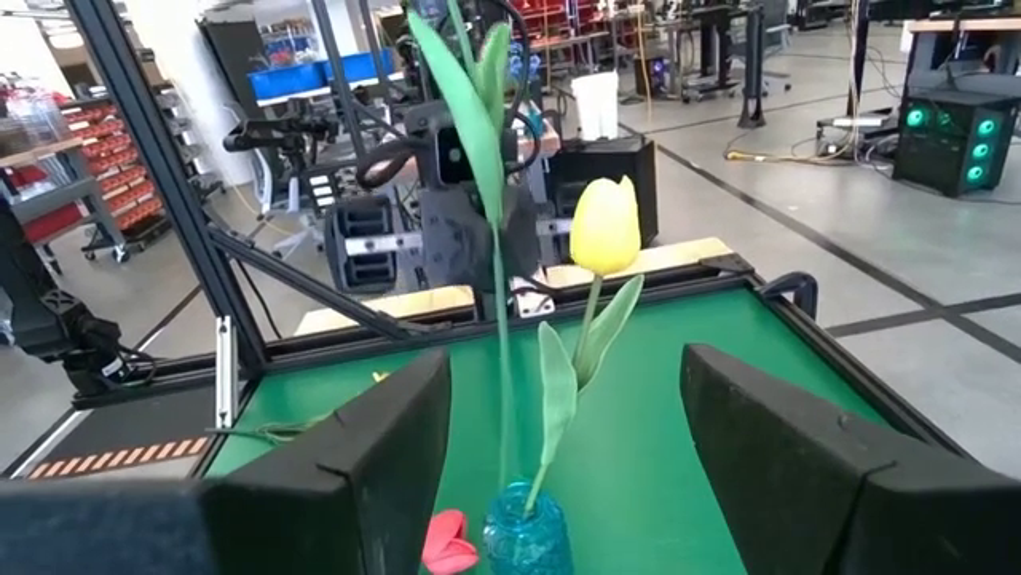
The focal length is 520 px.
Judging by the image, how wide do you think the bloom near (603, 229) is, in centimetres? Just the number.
3.1
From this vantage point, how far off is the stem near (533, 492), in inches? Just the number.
12.3
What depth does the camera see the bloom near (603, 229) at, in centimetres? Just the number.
23.9
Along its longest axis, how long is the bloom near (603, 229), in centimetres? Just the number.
4.6
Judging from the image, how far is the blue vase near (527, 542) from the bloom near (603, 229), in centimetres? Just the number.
19.4
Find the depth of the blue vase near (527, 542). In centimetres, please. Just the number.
30.7
